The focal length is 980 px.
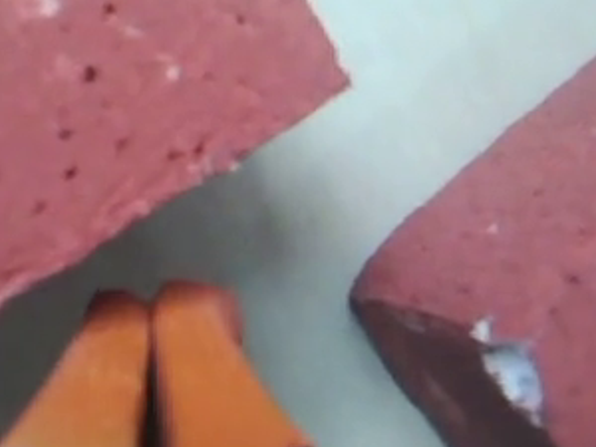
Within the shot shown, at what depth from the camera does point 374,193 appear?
0.158 meters

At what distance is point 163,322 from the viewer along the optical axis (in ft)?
0.342

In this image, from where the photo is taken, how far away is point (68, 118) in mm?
97

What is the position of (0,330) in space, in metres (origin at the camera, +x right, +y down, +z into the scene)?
(-0.043, 0.016, 0.141)

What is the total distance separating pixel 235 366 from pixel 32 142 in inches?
1.17

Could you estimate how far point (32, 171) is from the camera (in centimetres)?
9.6

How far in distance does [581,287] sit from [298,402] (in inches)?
2.08

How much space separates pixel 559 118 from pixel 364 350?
0.046 meters

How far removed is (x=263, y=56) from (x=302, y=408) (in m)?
0.070

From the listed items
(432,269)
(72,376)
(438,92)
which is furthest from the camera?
(438,92)

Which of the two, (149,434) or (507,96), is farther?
(507,96)

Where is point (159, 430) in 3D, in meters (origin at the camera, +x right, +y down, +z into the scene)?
(-0.013, 0.020, 0.097)

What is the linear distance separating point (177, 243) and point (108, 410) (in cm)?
6.2

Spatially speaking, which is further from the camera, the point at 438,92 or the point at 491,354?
the point at 438,92

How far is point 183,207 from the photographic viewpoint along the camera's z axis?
0.487ft

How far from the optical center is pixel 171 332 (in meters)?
0.102

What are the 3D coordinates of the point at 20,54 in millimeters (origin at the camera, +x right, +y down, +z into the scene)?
(-28, -17, 95)

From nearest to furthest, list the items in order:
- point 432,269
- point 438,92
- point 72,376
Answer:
point 72,376
point 432,269
point 438,92

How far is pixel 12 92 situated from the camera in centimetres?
9.5

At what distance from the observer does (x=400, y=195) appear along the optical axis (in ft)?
0.524

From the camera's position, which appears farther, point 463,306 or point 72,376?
point 463,306

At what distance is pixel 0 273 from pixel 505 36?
100mm

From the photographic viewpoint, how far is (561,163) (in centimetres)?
13.8
